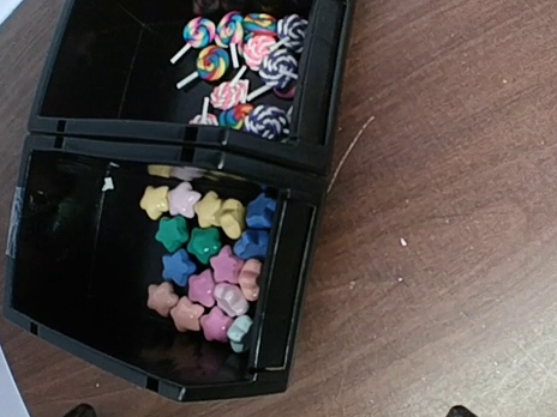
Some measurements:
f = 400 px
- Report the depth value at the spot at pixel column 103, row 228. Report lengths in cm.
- 28.1 cm
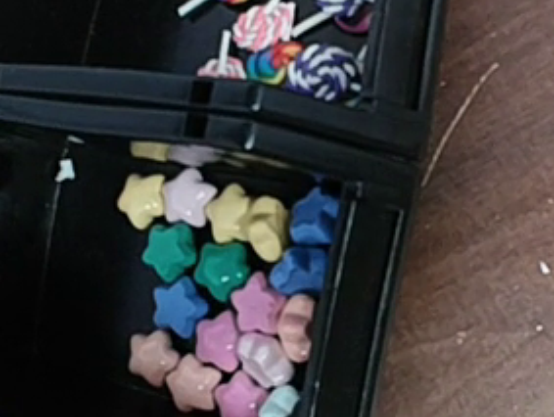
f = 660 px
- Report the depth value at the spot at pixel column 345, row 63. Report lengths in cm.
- 24.0 cm
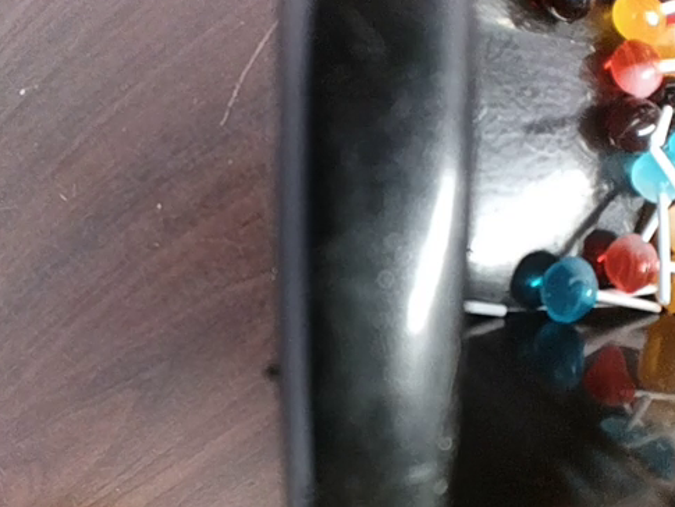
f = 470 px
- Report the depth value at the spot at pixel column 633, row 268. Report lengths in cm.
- 9.6 cm
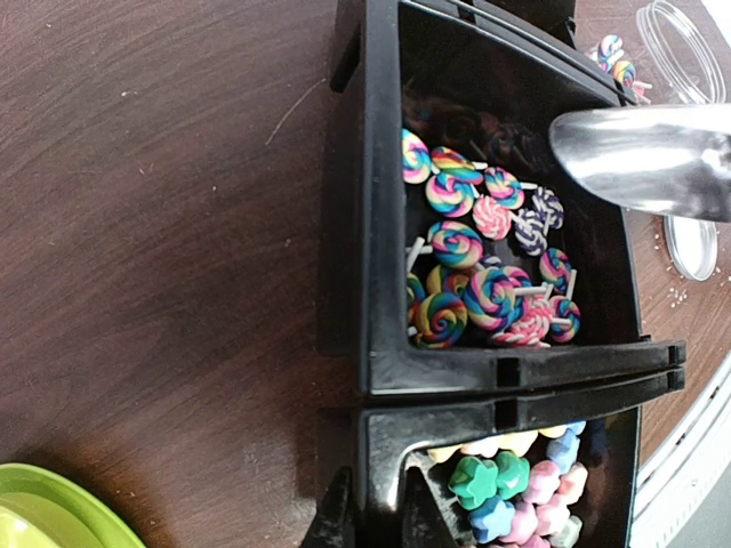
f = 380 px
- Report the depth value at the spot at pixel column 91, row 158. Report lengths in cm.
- 17.0 cm
